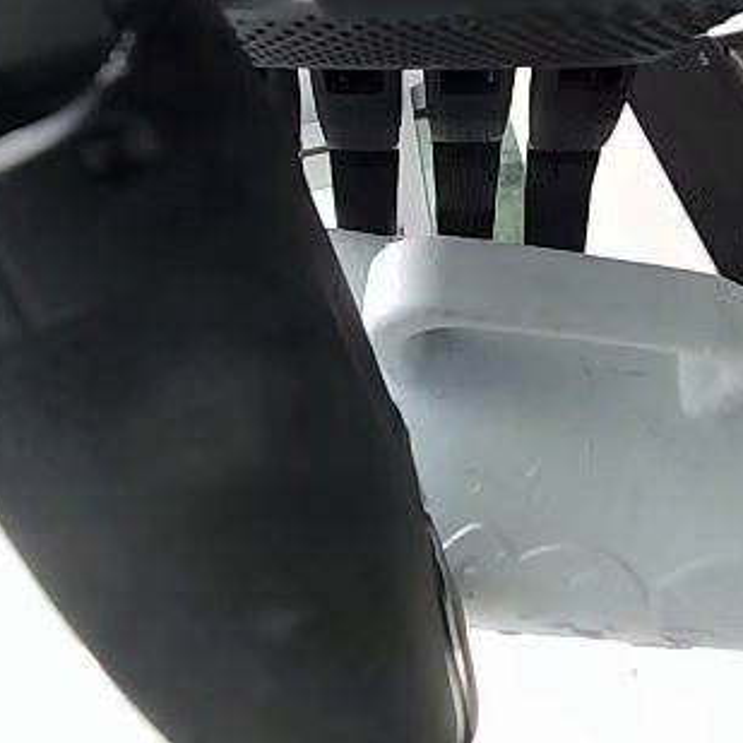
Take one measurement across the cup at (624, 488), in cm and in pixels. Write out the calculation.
Actual span ≈ 5.8 cm
Edge pixels: (611, 638), (646, 262)
Span in the image = sqrt((646 - 611)^2 + (638 - 262)^2) = 378 px
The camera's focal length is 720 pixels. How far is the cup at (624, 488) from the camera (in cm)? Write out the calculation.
Depth = focal length * actual span / span in the image = 720 * 5.8 / 378 = 11.0 cm
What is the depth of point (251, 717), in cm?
6.6
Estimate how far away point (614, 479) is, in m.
0.107
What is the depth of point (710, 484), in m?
0.109
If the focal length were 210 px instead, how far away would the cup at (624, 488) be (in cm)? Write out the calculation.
Depth = focal length * actual span / span in the image = 210 * 5.8 / 378 = 3.2 cm
